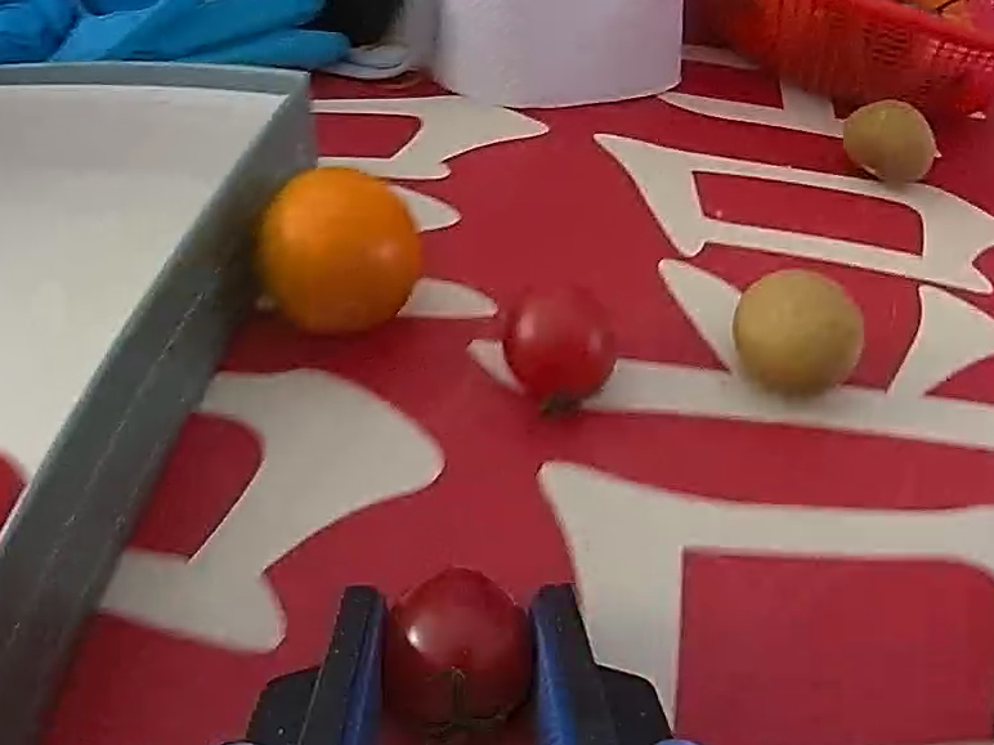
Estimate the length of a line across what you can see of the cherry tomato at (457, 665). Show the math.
Actual size ≈ 2.5 cm
Opposite edges: (457, 568), (457, 734)
Size in the image = 734 − 568 = 166 px
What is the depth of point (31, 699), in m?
0.109
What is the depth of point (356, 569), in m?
0.137
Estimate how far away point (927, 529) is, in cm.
13.7
